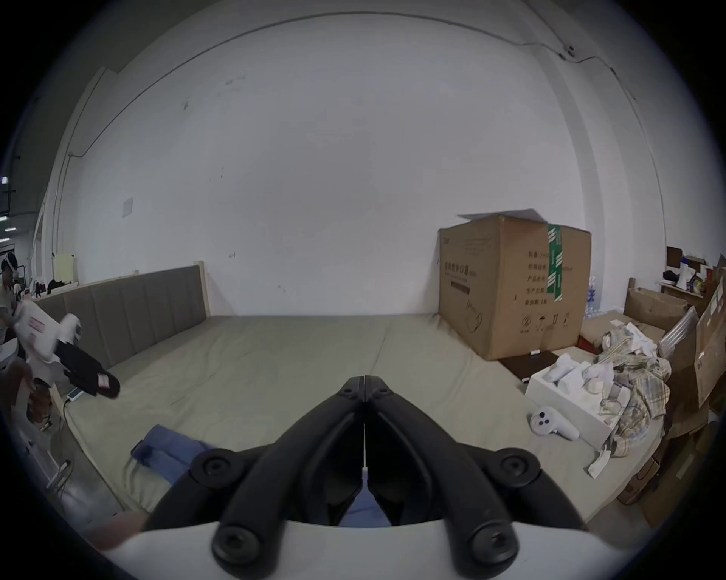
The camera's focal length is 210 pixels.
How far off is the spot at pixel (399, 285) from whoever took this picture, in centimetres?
121.2
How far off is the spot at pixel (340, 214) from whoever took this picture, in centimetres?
114.0
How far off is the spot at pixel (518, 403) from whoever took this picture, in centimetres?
40.7
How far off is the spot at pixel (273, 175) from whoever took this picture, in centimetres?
109.3
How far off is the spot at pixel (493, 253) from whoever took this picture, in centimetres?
61.4
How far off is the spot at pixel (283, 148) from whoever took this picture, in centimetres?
106.1
